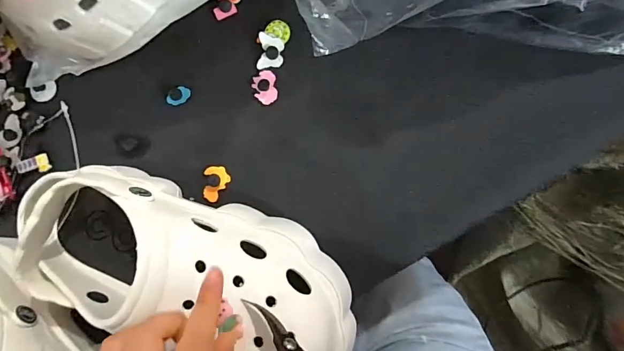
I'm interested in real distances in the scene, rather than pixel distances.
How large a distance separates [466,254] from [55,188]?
1.961 ft

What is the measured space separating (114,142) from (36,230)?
0.385 ft

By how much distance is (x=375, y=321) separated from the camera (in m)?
0.506

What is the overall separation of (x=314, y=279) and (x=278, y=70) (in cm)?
18.9

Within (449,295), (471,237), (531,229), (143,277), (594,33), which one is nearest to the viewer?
(143,277)

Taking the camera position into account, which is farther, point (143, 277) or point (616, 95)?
point (616, 95)

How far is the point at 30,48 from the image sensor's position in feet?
1.134

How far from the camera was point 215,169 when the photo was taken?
1.138 ft

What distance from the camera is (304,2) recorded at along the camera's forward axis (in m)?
0.261

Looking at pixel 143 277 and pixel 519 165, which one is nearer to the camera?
pixel 143 277

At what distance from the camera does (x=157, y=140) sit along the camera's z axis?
0.359 m

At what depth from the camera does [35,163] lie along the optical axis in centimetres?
36.7

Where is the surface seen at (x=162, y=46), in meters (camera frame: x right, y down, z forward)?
(-0.141, -0.121, 0.358)

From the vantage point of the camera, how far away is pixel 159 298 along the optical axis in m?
0.245

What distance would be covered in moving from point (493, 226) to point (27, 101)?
2.097 ft

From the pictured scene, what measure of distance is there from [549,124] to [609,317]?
42.5cm

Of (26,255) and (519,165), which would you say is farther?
(519,165)

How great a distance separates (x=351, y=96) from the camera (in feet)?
1.123

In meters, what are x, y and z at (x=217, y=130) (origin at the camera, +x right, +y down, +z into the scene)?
(-0.089, -0.042, 0.356)

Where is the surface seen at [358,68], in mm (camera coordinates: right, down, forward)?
(42, -95, 339)

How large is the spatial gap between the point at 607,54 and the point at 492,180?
0.141m

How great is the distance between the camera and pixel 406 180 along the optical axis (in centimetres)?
33.6

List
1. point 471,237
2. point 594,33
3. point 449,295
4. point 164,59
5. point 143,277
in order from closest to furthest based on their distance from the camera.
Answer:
point 143,277
point 594,33
point 164,59
point 449,295
point 471,237
